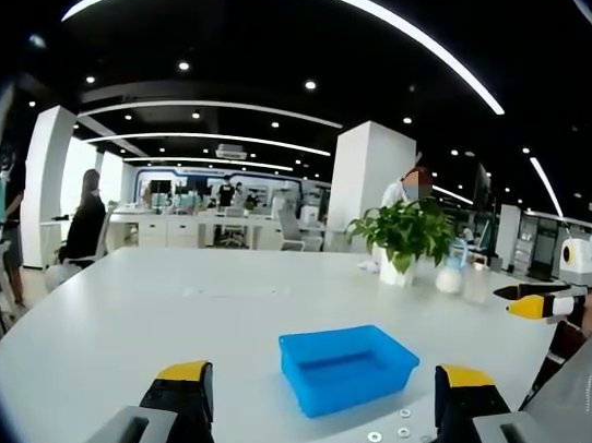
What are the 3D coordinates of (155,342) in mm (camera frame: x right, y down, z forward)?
(-249, 190, 301)

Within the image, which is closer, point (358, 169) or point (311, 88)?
point (311, 88)

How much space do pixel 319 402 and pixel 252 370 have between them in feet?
0.414

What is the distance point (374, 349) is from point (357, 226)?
54.8 centimetres

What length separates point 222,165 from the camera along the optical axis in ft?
16.889

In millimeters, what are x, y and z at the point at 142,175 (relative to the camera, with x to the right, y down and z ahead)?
(-3951, -1321, 4896)

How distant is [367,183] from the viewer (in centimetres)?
302.5

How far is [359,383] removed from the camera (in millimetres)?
204

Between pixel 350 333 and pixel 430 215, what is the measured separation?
0.559 meters

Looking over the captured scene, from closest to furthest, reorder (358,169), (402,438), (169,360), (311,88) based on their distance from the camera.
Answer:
(402,438) < (169,360) < (311,88) < (358,169)

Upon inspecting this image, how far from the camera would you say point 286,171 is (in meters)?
5.149

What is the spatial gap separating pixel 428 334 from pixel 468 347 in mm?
99

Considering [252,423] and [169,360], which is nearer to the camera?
[252,423]

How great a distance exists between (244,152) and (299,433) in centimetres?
544.5

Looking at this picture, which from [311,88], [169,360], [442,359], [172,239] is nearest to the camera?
[169,360]

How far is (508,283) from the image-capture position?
0.866 metres

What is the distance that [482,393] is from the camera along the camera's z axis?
0.048 m

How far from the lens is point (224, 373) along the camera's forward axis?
262 millimetres

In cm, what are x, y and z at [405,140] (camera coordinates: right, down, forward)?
(161.7, -130.4, 309.5)

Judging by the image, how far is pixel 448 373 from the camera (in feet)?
0.233

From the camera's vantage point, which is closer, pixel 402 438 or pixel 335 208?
pixel 402 438

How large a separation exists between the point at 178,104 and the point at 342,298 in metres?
3.960

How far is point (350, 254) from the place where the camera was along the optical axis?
1268 mm
